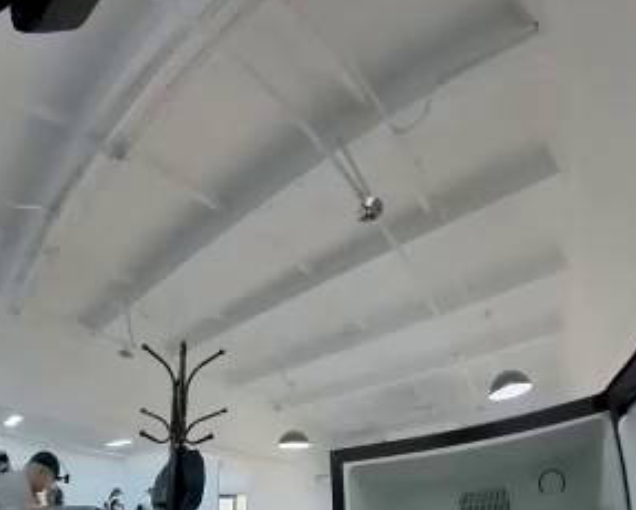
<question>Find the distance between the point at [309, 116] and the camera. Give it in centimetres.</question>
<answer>I'd say 327.7 cm.</answer>
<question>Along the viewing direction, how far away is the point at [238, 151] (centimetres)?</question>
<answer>Somewhere near 332.9 cm.</answer>
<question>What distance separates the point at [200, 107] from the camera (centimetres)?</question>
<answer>That's 288.7 cm.</answer>
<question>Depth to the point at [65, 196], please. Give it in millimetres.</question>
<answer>The camera is 2745 mm from the point at [65, 196].</answer>
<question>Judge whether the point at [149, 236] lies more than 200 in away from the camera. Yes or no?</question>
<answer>no</answer>
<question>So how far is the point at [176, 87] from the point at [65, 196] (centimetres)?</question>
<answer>Looks like 150.5 cm.</answer>
